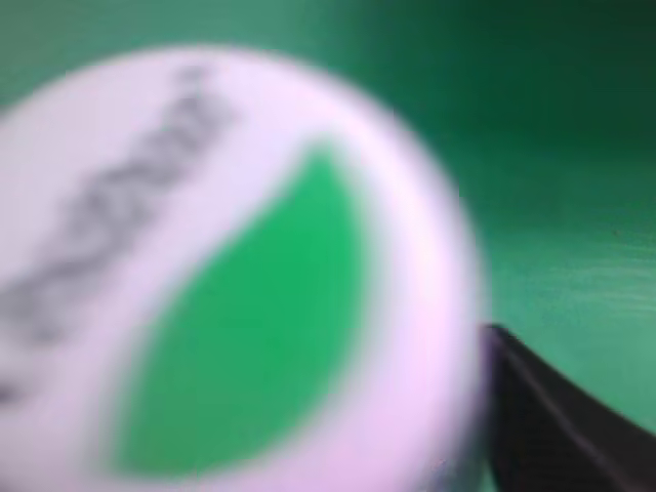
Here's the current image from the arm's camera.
Operator: If you stretched a string from the surface at (x=641, y=27) straight to the surface at (x=584, y=28), how long would it be? (Unit: metres)
Robot: 0.029
Operator: Can you measure the surface at (x=529, y=340) to the surface at (x=639, y=94)? (Unit: metres)
Robot: 0.139
Operator: Which is at a greater distance from the camera, the surface at (x=529, y=340) or the surface at (x=584, y=28)?
Robot: surface at (x=584, y=28)
Operator: In this picture, how far from the camera is the surface at (x=9, y=27)? (Unit: metres)
Robot: 0.303
Operator: How big is the depth gap between the surface at (x=639, y=94) and the surface at (x=606, y=341)? (Unit: metres)
Robot: 0.040
Operator: what depth is the surface at (x=641, y=27) at
(Unit: metres)
Robot: 0.268
